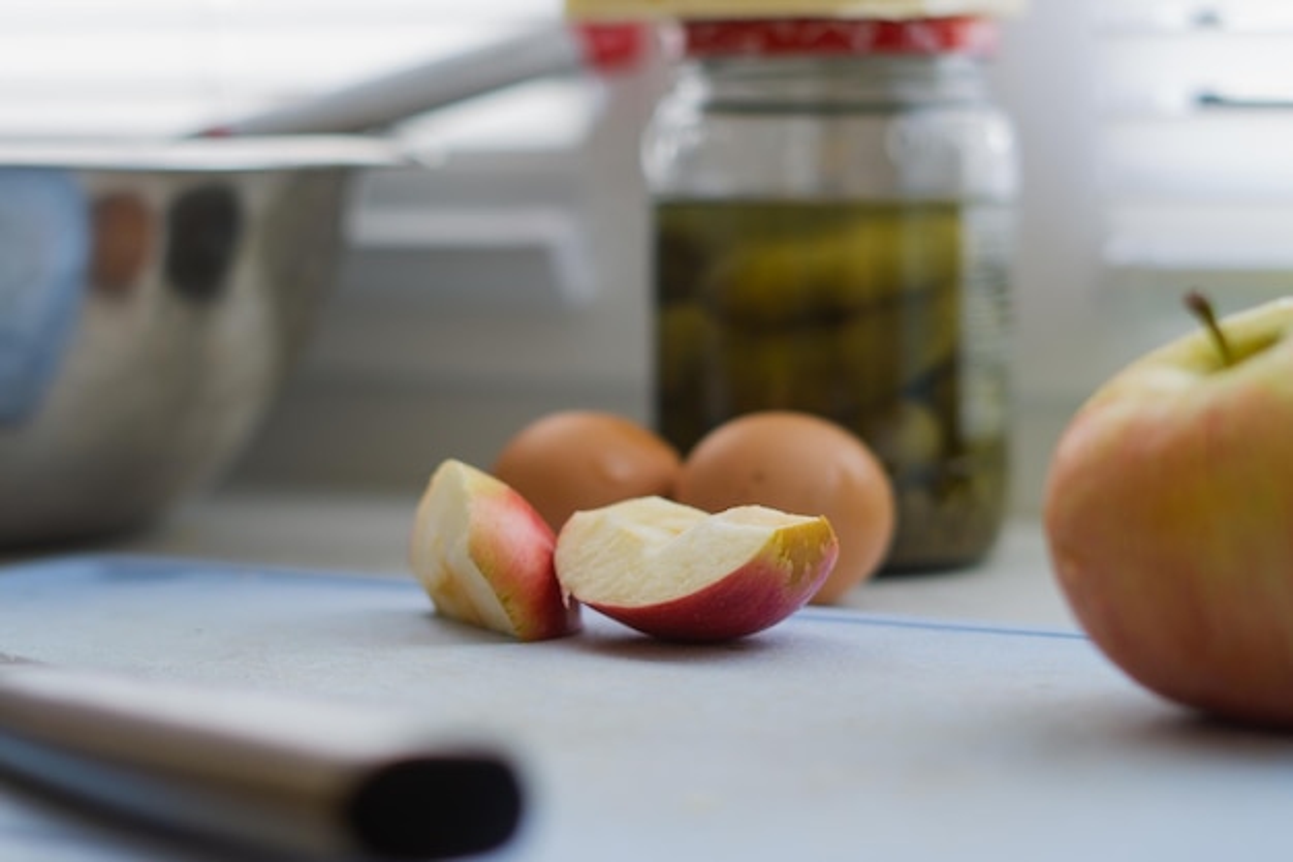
- Tell me how long the apple wedge with red skin at <692, 567> is, end to end.
Options: 0.018 metres | 0.033 metres | 0.061 metres
- 0.061 metres
- The red jar lid: how long?
Options: 0.019 metres | 0.081 metres | 0.039 metres | 0.165 metres
- 0.081 metres
- Estimate the actual length of the glass jar at <843, 255>.
Options: 0.079 metres | 0.281 metres | 0.149 metres
- 0.149 metres
- the brown egg at <798, 484> broader than 0.1 metres
Options: No | Yes
- No
- Distance between the brown egg at <798, 484> and the apple wedge with red skin at <692, 567> please
Options: 0.171 metres | 0.078 metres
- 0.078 metres
- 0.07 metres wide hole, the apple wedge with red skin at <692, 567> pass or not
Options: Yes | No
- Yes
- how far the glass jar at <843, 255> from the red jar lid at <837, 38>
Options: 0.038 metres | 0.025 metres | 0.056 metres
- 0.056 metres
